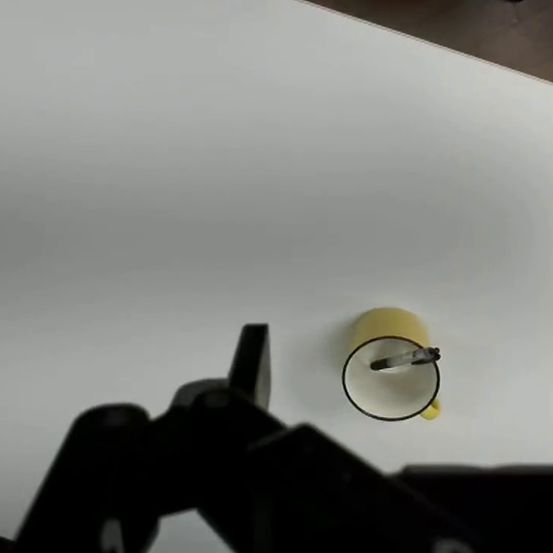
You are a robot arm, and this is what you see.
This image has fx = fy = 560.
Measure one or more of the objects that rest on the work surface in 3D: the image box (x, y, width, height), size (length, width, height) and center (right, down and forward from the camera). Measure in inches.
1. yellow enamel mug: [342, 307, 99, 114], [3.8, 3.7, 3.5], [4.7, 3.4, 23.1] in

